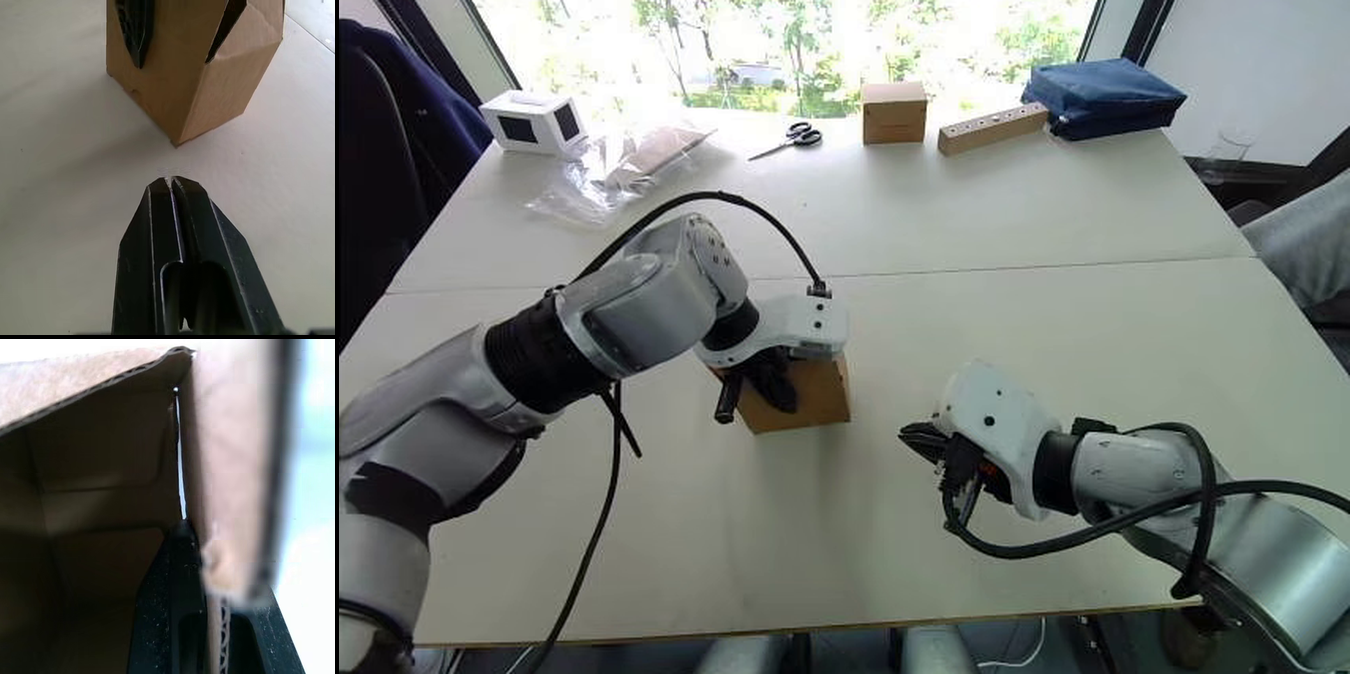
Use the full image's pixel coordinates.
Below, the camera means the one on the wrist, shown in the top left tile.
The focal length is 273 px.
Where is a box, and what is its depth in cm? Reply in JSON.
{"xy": [195, 63], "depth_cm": 14.2}
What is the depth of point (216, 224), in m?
0.07
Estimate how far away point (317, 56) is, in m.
0.26
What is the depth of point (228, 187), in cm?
18.2
